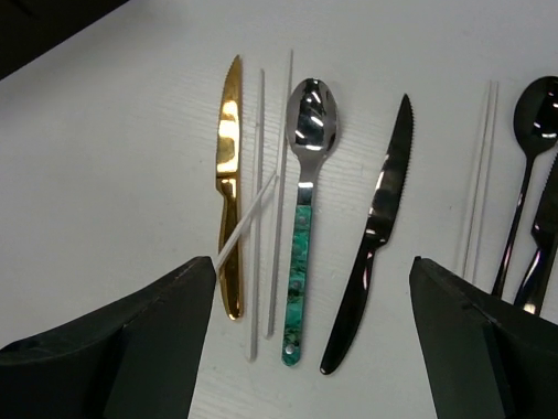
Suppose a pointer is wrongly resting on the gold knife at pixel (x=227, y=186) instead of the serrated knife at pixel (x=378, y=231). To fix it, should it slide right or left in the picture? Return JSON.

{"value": "right"}

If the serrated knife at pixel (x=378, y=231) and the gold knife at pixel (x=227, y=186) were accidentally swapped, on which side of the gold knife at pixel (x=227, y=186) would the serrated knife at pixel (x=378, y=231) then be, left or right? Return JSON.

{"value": "left"}

